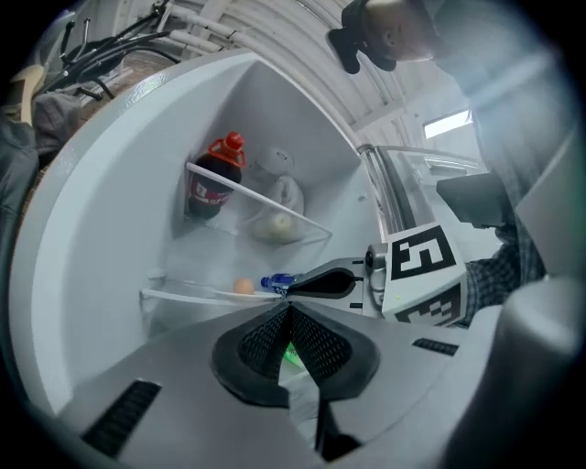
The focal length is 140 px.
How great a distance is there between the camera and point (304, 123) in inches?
12.14

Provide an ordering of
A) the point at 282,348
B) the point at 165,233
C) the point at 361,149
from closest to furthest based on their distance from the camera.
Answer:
the point at 282,348
the point at 165,233
the point at 361,149

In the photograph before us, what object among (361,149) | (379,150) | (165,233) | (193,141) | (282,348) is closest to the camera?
(282,348)

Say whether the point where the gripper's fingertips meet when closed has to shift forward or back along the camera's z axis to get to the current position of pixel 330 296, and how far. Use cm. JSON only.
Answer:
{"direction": "forward", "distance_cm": 3.6}

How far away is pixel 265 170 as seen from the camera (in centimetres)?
45.7

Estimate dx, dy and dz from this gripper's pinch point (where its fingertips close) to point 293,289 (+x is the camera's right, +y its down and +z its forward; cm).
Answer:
(-0.4, 2.6, 7.4)

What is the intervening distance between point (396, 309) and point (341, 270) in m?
0.09

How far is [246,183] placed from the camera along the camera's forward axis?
1.676 feet

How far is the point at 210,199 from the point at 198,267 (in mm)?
241

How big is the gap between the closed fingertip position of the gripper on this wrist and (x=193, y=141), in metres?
0.27

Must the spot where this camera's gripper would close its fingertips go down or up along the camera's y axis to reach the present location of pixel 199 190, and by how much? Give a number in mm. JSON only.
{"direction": "up", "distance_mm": 143}

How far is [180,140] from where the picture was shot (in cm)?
12.0

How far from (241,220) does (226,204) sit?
0.08 meters

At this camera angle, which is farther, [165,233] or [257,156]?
[257,156]

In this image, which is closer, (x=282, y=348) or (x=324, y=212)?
(x=282, y=348)

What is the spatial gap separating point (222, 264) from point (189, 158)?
355mm

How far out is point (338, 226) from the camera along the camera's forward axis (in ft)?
1.37

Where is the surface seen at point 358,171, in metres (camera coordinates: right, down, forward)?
(0.225, -0.201, 0.410)

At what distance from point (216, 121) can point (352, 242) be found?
0.46 meters

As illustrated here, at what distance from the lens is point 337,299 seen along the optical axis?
0.14 m

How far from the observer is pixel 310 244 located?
48.2cm

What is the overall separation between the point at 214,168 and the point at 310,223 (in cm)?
26.2

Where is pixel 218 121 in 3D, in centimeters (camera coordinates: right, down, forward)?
(-17.8, -27.3, 26.1)

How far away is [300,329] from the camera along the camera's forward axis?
0.290ft

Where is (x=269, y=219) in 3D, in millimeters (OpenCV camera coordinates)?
(-68, -41, 441)

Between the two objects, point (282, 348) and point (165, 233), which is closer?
point (282, 348)

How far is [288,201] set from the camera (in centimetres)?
47.1
